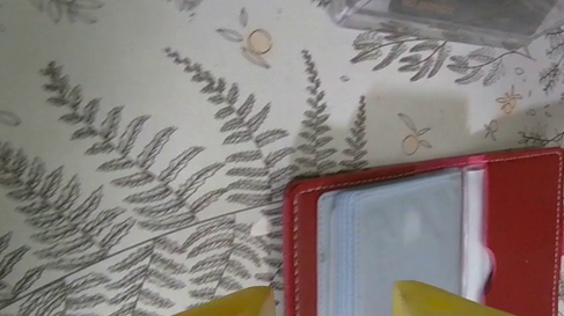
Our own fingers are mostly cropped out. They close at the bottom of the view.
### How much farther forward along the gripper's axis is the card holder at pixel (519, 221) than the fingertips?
~10.4 centimeters

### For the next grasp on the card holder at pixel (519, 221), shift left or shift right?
Right

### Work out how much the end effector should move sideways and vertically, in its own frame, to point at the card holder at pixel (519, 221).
Right 8.8 centimeters, down 5.4 centimeters

